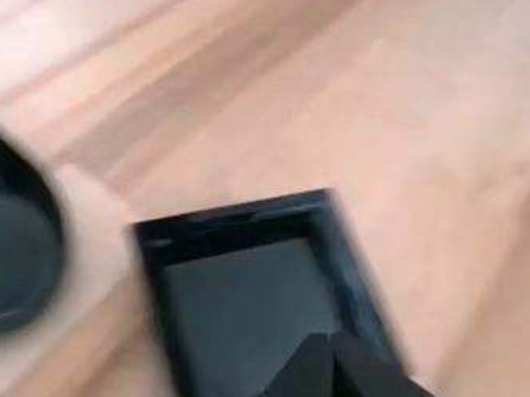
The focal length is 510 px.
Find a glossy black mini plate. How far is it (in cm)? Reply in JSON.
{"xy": [255, 276], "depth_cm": 15.3}
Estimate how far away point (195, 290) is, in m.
0.15
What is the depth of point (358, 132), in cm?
19.7
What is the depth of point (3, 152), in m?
0.15
